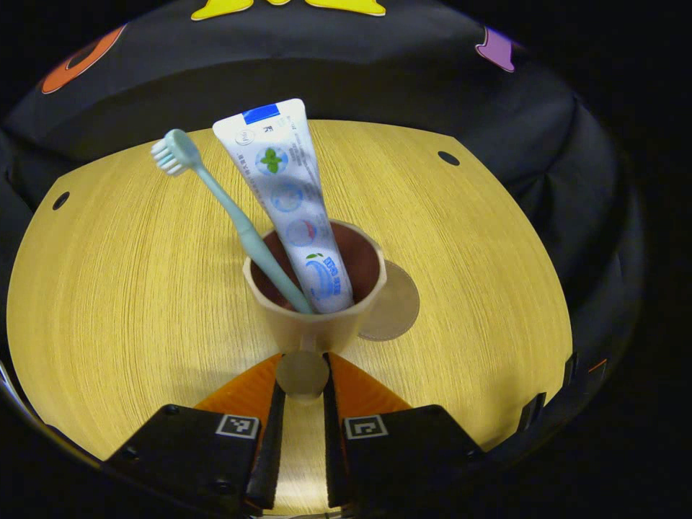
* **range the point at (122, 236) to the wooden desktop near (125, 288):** 10.2 centimetres
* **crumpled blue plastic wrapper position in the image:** Not in the image
